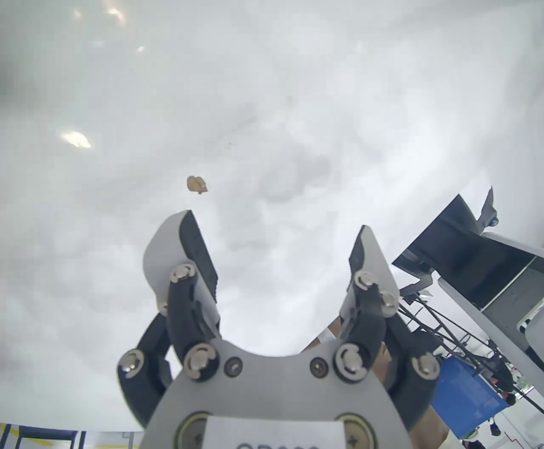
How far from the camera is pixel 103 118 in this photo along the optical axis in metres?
0.103

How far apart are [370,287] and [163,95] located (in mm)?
142

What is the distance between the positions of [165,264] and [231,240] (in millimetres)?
81

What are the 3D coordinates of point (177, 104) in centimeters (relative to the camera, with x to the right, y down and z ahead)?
(-5.2, -6.8, 11.1)

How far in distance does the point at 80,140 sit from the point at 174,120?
0.052 meters

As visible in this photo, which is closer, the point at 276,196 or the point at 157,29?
the point at 157,29

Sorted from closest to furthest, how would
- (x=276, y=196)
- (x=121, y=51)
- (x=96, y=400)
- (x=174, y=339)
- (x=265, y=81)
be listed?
(x=174, y=339), (x=121, y=51), (x=265, y=81), (x=276, y=196), (x=96, y=400)

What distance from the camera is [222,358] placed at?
62mm

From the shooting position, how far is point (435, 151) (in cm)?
18.8

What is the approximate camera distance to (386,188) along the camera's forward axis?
19.1 cm

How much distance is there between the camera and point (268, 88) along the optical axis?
12.1cm

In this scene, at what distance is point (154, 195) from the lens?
132 millimetres

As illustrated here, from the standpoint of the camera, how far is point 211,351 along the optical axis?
61mm

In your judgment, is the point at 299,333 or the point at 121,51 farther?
the point at 299,333

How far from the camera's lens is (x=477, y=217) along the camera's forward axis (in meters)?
0.703

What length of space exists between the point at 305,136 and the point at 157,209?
11.5 cm

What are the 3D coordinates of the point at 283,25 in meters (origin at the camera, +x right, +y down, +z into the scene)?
(0.008, -0.112, 0.107)

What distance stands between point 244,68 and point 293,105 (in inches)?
1.43

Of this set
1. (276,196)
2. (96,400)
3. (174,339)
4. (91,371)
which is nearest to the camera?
(174,339)

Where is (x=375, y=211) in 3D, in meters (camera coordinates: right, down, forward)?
(0.106, -0.014, 0.202)

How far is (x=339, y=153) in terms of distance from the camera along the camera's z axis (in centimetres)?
15.9

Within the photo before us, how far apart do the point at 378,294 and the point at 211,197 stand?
11.7 cm

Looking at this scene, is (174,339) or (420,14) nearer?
(174,339)
